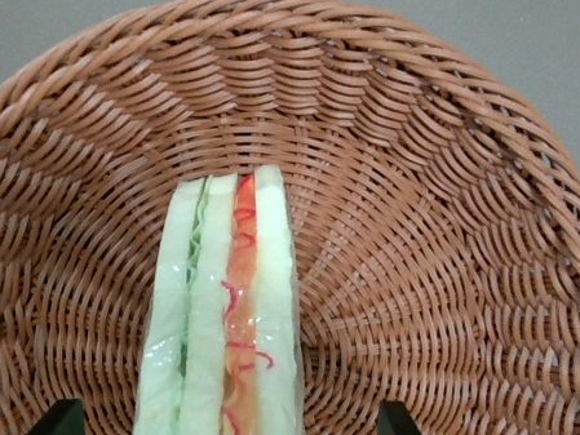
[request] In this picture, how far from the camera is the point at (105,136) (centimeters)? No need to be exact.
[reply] The distance between the lens and the point at (105,136) is 21 cm.
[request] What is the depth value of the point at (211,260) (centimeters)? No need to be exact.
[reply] From the lens, the point at (211,260) is about 17 cm away.
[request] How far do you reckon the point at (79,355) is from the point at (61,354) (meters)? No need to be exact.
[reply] Measured point to point, the point at (79,355) and the point at (61,354) are 0.01 m apart.
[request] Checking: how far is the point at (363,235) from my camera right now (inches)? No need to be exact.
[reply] Along the camera's viewing axis, the point at (363,235) is 9 in out.
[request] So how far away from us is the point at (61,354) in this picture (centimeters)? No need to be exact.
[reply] In this image, the depth of the point at (61,354) is roughly 23 cm.
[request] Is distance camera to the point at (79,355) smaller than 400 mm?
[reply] Yes
